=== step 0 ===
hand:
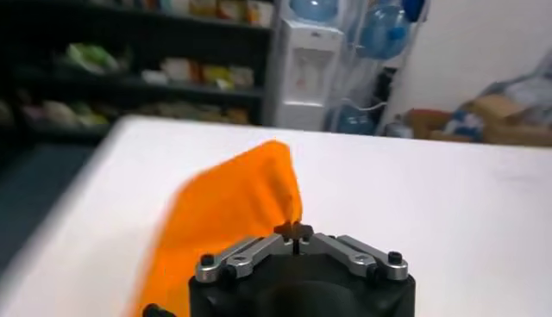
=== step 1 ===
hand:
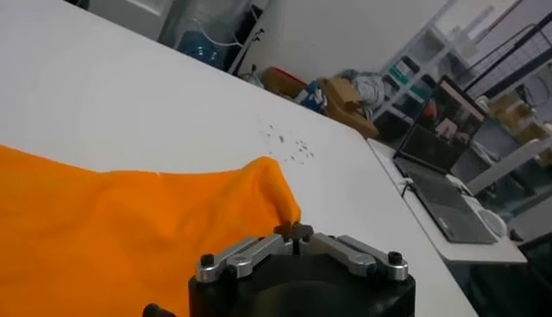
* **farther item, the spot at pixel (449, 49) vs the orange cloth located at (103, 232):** The spot at pixel (449, 49)
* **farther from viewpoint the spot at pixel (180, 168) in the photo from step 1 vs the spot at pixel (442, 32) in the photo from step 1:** The spot at pixel (442, 32) in the photo from step 1
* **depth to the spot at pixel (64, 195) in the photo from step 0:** 1.45 m
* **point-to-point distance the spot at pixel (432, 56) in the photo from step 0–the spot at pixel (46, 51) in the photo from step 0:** 2.52 m
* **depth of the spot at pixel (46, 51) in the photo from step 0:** 1.65 m
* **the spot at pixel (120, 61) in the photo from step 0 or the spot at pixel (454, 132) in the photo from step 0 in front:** The spot at pixel (120, 61) in the photo from step 0
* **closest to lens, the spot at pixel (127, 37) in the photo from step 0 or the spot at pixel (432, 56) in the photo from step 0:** The spot at pixel (127, 37) in the photo from step 0
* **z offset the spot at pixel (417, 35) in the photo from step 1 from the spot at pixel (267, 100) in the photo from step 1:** 1.73 m
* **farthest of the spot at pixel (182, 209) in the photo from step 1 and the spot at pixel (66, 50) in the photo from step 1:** The spot at pixel (66, 50) in the photo from step 1
